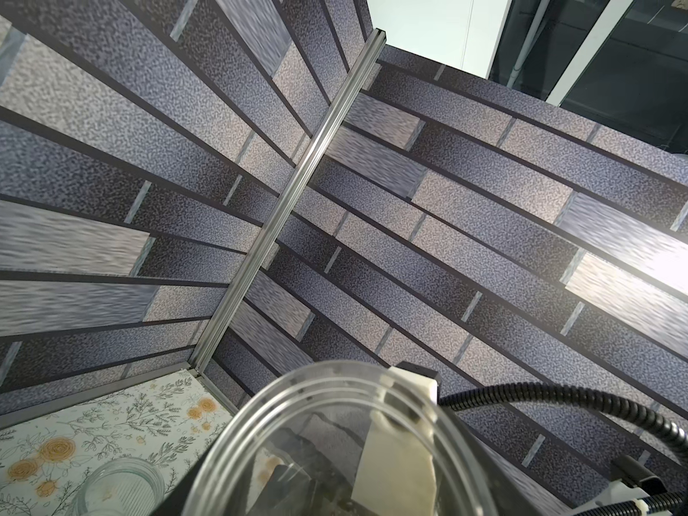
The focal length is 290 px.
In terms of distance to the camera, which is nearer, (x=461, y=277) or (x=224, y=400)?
(x=461, y=277)

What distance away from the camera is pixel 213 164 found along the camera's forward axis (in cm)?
54.2

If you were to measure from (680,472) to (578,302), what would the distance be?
0.308 m

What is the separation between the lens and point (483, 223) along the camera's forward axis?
642 millimetres

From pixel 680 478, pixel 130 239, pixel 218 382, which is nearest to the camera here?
pixel 130 239

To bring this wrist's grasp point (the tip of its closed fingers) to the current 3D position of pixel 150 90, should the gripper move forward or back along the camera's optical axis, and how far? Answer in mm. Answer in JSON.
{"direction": "forward", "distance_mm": 298}

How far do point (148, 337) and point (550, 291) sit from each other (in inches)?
33.36

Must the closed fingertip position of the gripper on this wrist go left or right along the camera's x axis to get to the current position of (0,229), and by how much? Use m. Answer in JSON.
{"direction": "left", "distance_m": 0.400}

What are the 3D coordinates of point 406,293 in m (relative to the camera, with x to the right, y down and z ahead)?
(0.146, 0.077, 0.674)

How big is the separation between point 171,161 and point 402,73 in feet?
1.897

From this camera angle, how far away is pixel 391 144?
0.719 metres

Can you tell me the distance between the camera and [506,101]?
652 millimetres

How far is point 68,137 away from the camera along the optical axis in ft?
1.128

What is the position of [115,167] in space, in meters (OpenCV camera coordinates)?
(-0.322, -0.120, 0.404)

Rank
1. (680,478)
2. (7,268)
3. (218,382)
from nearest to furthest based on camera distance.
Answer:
1. (7,268)
2. (680,478)
3. (218,382)

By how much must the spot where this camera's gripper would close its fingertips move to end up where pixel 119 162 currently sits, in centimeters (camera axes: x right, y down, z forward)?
(-31.7, -17.6, 30.9)

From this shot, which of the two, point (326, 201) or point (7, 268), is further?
point (326, 201)

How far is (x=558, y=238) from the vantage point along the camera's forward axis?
601 millimetres

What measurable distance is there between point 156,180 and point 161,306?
27.0 centimetres

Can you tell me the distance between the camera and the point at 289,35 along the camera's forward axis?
54.3 cm

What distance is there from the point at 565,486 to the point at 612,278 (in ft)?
1.278

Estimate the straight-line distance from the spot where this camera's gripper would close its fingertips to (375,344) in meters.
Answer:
0.609

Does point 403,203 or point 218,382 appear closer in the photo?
point 403,203

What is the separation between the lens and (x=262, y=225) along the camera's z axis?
769mm

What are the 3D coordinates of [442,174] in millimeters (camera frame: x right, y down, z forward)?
(230, -181, 676)

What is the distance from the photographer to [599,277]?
57.8 cm

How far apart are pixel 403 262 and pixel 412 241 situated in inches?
2.08
